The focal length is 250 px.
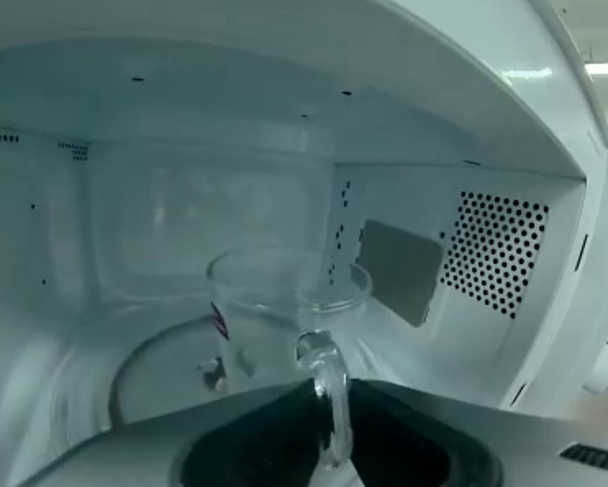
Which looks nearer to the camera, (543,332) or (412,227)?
(543,332)

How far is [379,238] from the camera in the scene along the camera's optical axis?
0.747 feet

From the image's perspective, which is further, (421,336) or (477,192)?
(421,336)

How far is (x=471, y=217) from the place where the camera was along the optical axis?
0.452ft

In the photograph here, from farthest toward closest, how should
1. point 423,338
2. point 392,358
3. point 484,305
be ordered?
point 392,358
point 423,338
point 484,305

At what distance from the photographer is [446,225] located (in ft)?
0.51

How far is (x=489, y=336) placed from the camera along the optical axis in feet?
0.38

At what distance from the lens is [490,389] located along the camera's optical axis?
0.359 ft

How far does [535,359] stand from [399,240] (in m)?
0.14

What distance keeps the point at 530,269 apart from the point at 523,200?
37 millimetres

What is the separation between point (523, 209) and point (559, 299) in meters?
0.05

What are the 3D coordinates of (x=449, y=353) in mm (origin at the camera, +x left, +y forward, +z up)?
(-99, 142, -75)

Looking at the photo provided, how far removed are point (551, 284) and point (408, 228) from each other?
11.4 centimetres

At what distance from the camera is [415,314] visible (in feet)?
0.58

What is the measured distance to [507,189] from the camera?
11.3 cm

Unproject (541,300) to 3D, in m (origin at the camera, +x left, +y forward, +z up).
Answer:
(-0.119, 0.090, -0.028)

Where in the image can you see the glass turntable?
(161, 374)

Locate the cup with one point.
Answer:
(284,314)

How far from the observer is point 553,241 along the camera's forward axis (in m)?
0.09
